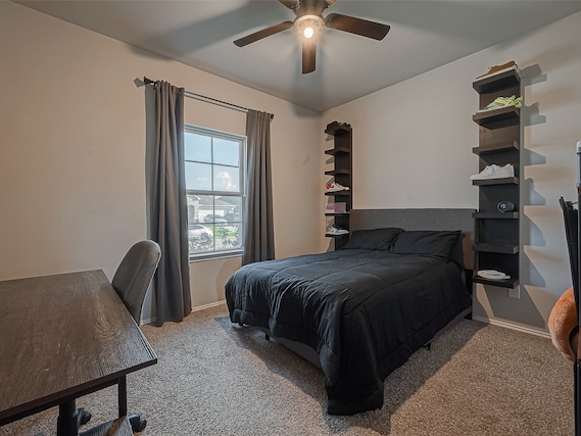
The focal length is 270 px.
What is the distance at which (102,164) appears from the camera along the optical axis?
241 cm

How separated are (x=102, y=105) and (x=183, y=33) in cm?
101

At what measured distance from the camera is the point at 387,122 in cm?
359

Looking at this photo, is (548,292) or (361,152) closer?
(548,292)

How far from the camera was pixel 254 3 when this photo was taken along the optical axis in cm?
209

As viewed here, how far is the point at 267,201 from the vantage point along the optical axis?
350cm

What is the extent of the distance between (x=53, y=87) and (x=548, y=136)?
4333 millimetres

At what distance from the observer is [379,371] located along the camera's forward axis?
1.54 metres

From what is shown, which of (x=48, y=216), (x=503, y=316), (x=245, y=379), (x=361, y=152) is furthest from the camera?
(x=361, y=152)

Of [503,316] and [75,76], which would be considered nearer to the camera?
[75,76]

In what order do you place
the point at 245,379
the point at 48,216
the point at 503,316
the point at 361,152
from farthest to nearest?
the point at 361,152 > the point at 503,316 > the point at 48,216 > the point at 245,379

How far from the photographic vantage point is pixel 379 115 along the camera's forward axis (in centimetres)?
367

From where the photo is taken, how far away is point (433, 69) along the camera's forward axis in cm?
317

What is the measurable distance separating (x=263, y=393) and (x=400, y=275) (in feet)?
4.10

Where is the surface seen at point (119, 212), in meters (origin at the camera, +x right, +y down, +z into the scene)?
(-1.67, -0.05, 2.51)

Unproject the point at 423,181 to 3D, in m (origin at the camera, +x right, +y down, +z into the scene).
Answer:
(1.58, -0.44, 3.29)

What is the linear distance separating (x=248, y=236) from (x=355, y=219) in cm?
159

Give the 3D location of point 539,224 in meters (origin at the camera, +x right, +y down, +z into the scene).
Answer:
(2.24, 0.06, 2.53)

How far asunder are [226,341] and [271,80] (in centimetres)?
299

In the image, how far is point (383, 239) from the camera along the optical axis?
326 centimetres

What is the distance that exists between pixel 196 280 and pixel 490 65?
3865 millimetres

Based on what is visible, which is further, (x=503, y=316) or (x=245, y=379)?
(x=503, y=316)

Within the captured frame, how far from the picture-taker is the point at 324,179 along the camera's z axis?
440 cm
